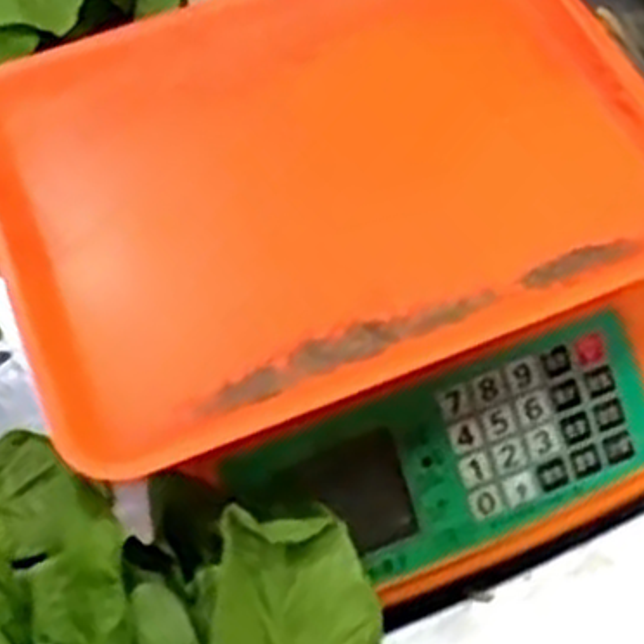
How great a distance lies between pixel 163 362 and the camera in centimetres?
67.1

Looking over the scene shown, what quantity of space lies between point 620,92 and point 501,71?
0.062m

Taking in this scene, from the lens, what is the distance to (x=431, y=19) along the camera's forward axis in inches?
25.36

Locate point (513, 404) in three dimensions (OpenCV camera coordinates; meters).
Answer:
(0.085, 0.036, 0.582)

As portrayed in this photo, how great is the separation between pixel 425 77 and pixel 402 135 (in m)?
0.032

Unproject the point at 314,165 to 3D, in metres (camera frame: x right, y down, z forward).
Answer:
(-0.004, -0.080, 0.667)

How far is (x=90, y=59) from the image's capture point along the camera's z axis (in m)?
0.658

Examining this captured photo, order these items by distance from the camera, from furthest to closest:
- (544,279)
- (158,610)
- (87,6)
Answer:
1. (87,6)
2. (544,279)
3. (158,610)

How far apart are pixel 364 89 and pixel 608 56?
0.123m

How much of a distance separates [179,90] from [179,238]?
7.6 cm

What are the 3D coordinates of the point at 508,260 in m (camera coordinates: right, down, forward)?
(0.092, -0.030, 0.642)

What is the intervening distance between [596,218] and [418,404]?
0.124 metres

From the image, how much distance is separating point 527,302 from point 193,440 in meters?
0.149

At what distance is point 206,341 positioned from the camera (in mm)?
673

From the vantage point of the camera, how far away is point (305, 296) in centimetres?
67.4

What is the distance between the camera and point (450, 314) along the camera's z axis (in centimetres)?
55.2

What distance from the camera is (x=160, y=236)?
0.675 meters

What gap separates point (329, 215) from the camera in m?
0.670

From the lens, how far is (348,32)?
25.76 inches

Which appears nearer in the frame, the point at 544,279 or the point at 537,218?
the point at 544,279

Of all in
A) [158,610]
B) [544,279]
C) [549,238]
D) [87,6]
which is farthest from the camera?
[87,6]

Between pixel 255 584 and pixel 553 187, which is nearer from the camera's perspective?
pixel 255 584

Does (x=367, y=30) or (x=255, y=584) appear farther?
(x=367, y=30)
